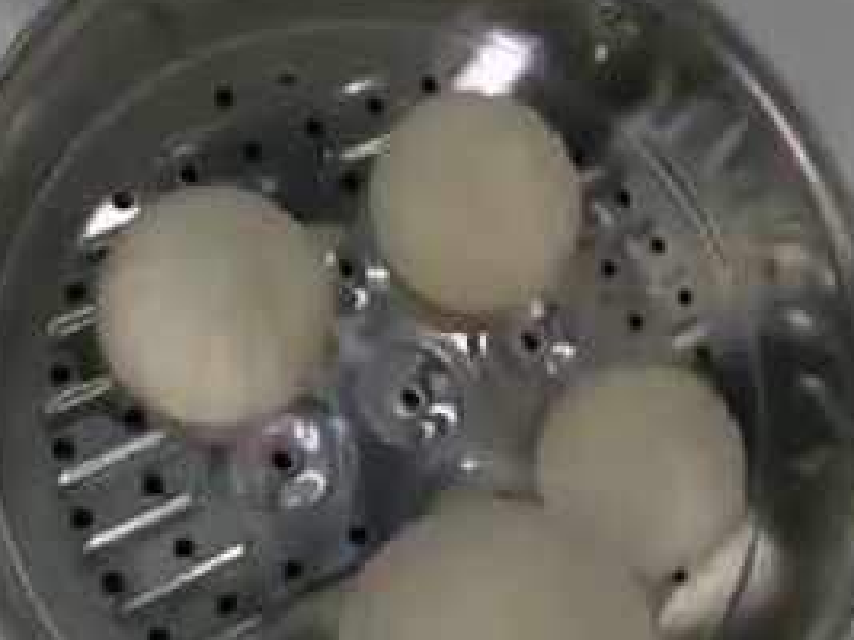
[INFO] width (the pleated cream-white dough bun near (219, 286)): 7.4cm.
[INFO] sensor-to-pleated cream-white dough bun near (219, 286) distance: 33.6cm.
